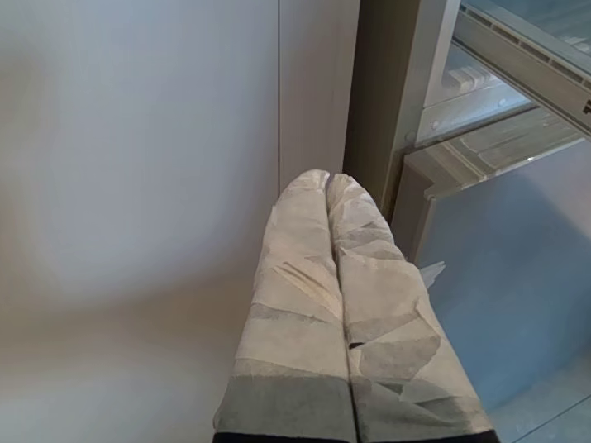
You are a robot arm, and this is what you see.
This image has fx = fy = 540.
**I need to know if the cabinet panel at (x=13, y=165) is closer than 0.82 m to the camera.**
yep

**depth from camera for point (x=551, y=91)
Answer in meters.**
0.420 m

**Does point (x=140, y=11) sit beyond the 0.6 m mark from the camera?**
nope

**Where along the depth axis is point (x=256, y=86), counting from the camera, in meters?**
0.393 m

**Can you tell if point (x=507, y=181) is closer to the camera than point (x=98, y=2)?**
nope

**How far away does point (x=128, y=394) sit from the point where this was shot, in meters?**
0.577 m

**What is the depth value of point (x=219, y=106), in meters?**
0.389 m

